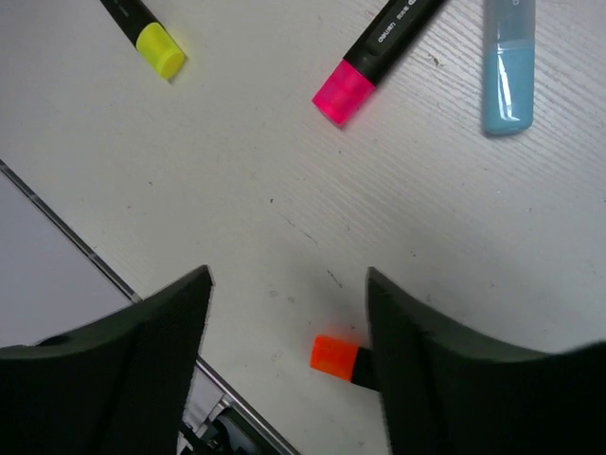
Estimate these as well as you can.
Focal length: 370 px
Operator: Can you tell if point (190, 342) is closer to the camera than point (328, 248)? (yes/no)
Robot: Yes
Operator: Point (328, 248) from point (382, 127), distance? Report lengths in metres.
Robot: 0.090
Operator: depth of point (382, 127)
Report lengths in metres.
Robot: 0.236
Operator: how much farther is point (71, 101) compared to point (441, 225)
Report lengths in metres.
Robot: 0.104
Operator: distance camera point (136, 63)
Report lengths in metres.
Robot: 0.301
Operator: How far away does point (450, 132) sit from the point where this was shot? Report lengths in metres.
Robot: 0.221
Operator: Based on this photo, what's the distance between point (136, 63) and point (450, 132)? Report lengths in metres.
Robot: 0.251
